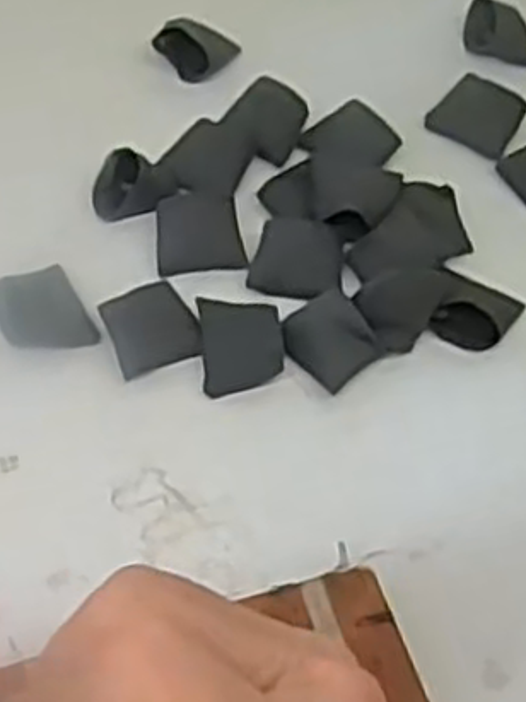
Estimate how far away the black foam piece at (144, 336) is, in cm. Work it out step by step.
Opposite edges: (113, 348), (196, 317)
Actual size ≈ 3.9 cm
Size in the image = sqrt((196 - 113)^2 + (348 - 317)^2) = 89 px
Focal length ≈ 1130 px
Distance from the camera = focal length * actual size / size in the image = 1130 * 3.9 / 89 = 49.5 cm
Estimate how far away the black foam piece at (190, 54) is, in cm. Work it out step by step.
Opposite edges: (168, 21), (218, 73)
Actual size ≈ 3.8 cm
Size in the image = sqrt((218 - 168)^2 + (73 - 21)^2) = 72 px
Distance from the camera = focal length * actual size / size in the image = 1130 * 3.8 / 72 = 59.6 cm
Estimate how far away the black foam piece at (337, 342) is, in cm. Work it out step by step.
Opposite edges: (300, 307), (358, 375)
Actual size ≈ 3.9 cm
Size in the image = sqrt((358 - 300)^2 + (375 - 307)^2) = 89 px
Distance from the camera = focal length * actual size / size in the image = 1130 * 3.9 / 89 = 49.5 cm
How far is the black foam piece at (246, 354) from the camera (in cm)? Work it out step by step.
Opposite edges: (218, 300), (218, 398)
Actual size ≈ 4.3 cm
Size in the image = 398 - 300 = 98 px
Distance from the camera = focal length * actual size / size in the image = 1130 * 4.3 / 98 = 49.6 cm
